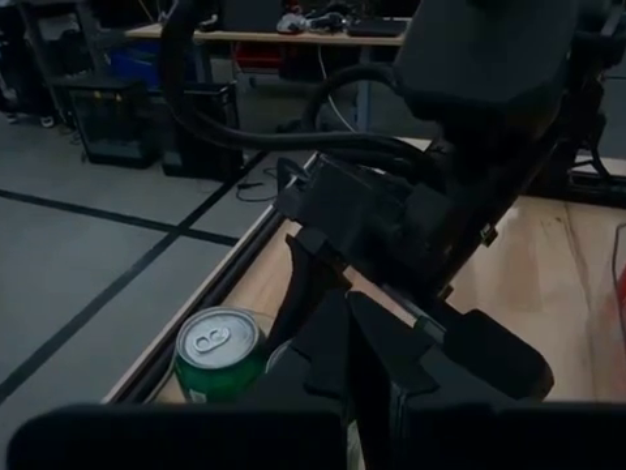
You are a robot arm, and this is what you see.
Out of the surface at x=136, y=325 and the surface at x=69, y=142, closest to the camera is the surface at x=136, y=325.
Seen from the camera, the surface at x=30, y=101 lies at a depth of 3.5 m.
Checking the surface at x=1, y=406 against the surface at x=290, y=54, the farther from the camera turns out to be the surface at x=290, y=54.
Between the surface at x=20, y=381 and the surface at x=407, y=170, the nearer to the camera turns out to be the surface at x=407, y=170.
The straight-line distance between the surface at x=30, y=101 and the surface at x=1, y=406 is 3.1 m.
